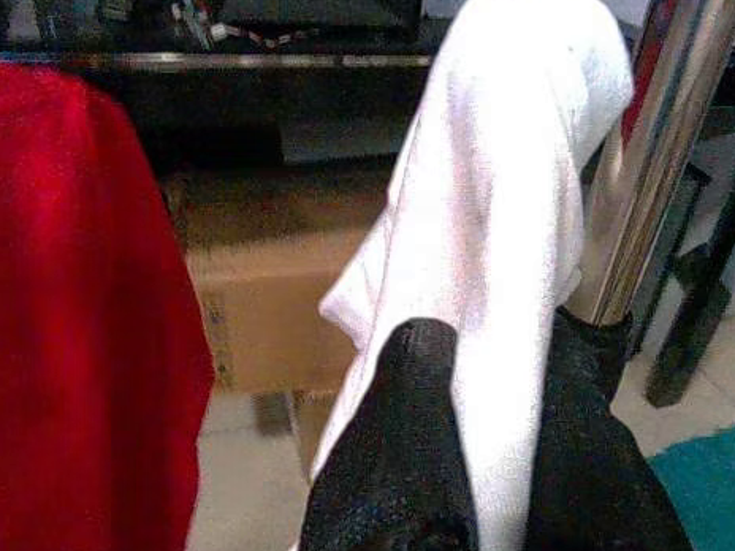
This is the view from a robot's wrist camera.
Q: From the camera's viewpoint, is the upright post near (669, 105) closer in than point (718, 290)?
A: yes
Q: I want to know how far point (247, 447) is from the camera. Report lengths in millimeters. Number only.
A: 1035
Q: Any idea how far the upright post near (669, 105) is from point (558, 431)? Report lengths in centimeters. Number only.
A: 10.6
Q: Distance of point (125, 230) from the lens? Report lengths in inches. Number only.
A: 11.2
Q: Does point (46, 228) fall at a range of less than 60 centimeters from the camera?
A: yes
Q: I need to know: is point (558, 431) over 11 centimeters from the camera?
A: no
